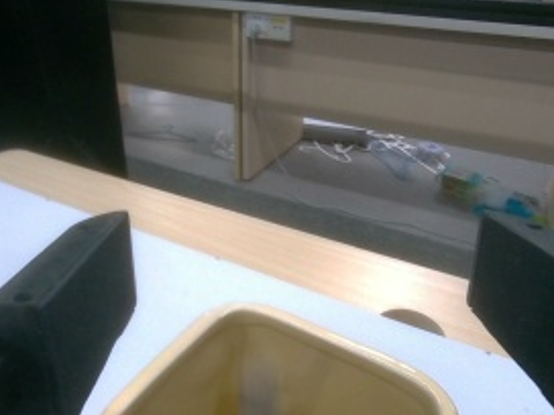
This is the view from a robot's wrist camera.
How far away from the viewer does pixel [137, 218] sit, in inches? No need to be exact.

17 in.

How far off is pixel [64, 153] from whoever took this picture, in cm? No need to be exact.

About 141 cm.

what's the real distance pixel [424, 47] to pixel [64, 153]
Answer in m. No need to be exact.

1.17 m

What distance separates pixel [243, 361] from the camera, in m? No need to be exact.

0.16 m from the camera.

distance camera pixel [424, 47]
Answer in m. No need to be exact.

Depth: 1.31 m.

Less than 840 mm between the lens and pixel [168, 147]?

No

